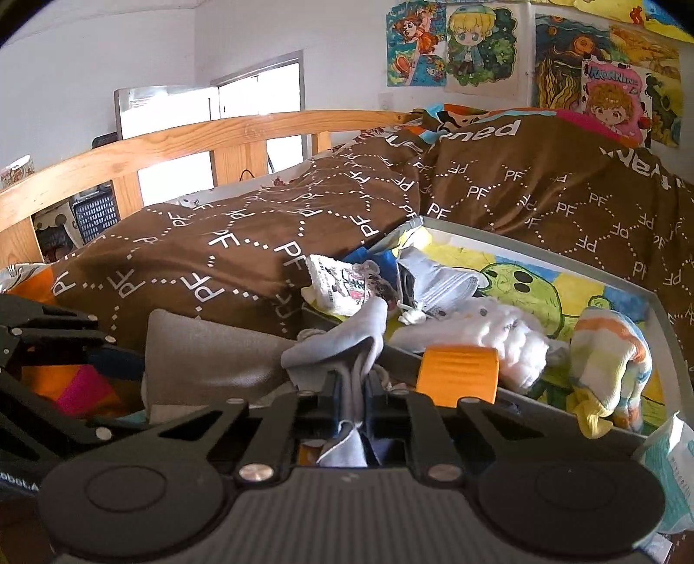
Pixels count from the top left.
What is the true 3D distance from the light-grey cloth located at (347,342) to point (187,49)? Answer: 106.5 inches
What is the true 3D distance from point (329,44) to point (271,258)? Answer: 53.6 inches
What is the true 3D distance from point (464,368) to point (221,456)? Answer: 4.8 inches
What is the true 3D distance from point (402,167) to point (219,87)? Answer: 75.2 inches
Nearer to camera: point (402,167), or the light-grey cloth located at (347,342)? Answer: the light-grey cloth located at (347,342)
Quick one: point (219,87) nearer the lens than point (221,456)? (Y/N) Answer: N
